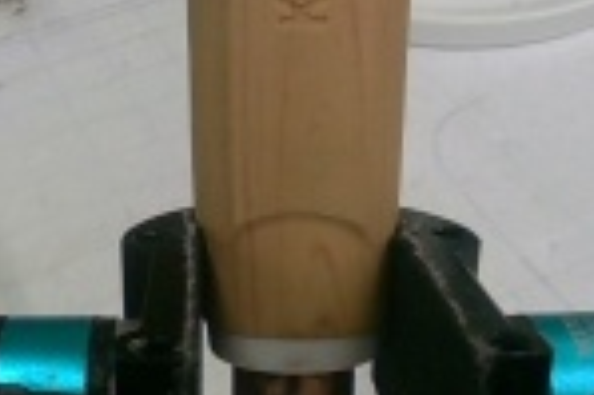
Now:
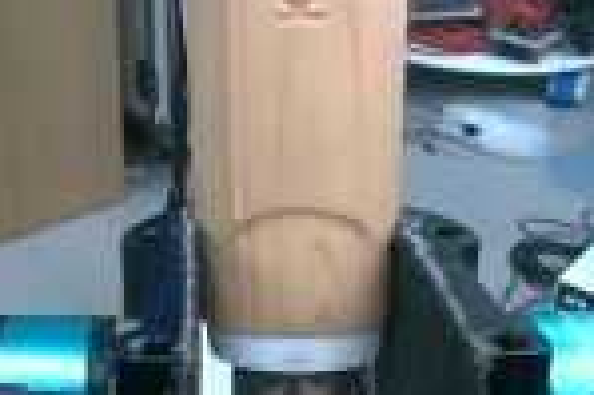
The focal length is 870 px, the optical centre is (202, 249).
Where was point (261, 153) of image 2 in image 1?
moved
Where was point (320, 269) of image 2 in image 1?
moved
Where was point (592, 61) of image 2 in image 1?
out of view
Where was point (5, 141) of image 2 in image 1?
out of view
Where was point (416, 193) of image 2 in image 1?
out of view
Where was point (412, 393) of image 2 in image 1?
on the gripper
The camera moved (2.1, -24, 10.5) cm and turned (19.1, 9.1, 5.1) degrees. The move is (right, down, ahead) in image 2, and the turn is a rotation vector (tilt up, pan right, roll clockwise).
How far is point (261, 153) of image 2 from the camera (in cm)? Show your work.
Same point in image 1: it moved, so can't triangulate
Depth ≈ 9.7 cm
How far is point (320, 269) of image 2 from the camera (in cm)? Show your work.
Same point in image 1: it moved, so can't triangulate
Depth ≈ 10.2 cm
